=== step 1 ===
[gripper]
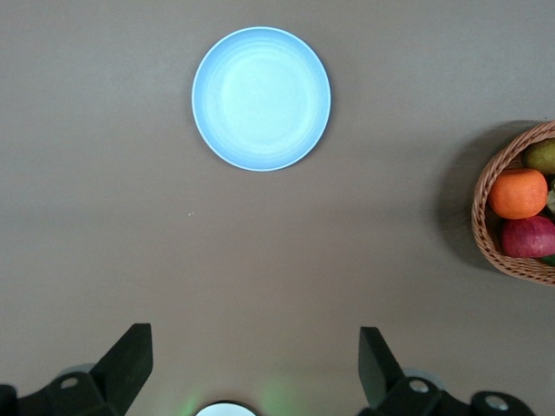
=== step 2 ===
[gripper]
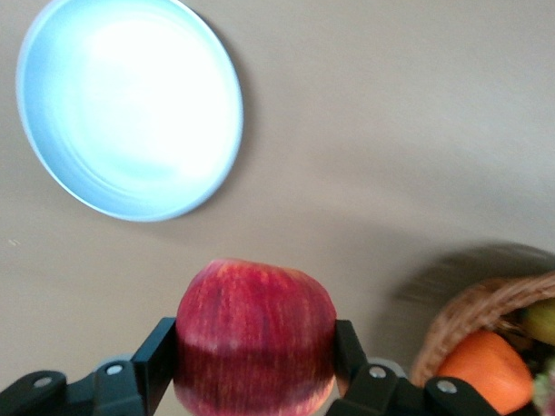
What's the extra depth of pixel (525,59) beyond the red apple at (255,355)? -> By about 171 mm.
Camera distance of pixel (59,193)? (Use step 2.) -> Around 362 mm.
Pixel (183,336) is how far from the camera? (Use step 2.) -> Looks like 134 mm.
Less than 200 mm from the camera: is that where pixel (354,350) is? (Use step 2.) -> Yes.
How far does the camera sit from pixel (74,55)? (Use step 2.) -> 315 mm, roughly.
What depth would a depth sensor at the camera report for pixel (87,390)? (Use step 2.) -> Looks like 107 mm.
